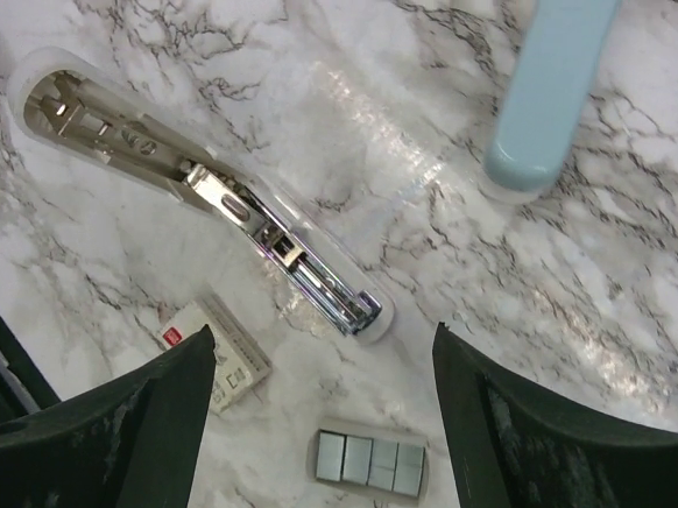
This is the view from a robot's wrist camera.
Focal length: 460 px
I need to line up with the small cream staple box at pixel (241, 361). How far sideways? [metres] Answer: 0.044 m left
Looking at this photo, what's the depth of the small cream staple box? [metres] Answer: 0.230 m
